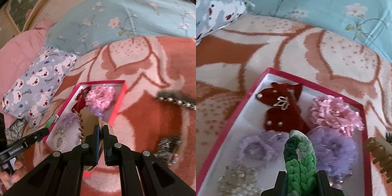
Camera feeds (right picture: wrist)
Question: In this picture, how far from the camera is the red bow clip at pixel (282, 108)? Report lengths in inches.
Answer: Approx. 10.6 inches.

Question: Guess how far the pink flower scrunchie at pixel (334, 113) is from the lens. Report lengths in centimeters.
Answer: Approx. 27.7 centimeters.

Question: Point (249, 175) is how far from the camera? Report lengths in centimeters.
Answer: Approx. 17.6 centimeters.

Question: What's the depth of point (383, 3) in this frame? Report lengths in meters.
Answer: Approx. 0.418 meters.

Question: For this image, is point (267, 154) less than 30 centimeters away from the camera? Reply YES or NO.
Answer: YES.

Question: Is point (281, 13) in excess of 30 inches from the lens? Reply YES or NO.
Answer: NO.

